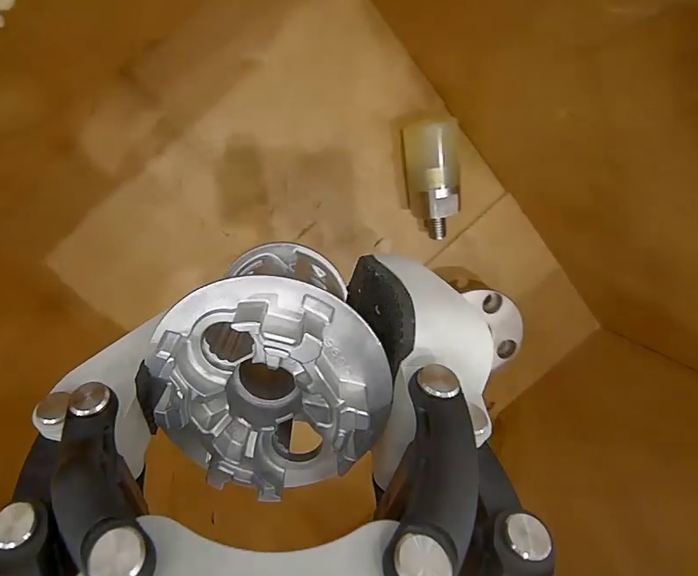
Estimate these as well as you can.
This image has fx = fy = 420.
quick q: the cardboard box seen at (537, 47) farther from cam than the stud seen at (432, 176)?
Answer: no
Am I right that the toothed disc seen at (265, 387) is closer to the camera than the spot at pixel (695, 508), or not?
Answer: yes
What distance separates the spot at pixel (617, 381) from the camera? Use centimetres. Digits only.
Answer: 25.3
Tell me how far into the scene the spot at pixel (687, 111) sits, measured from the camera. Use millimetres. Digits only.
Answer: 116
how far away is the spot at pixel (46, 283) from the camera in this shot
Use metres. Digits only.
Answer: 0.190
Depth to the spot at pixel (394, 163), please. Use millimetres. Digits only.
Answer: 221
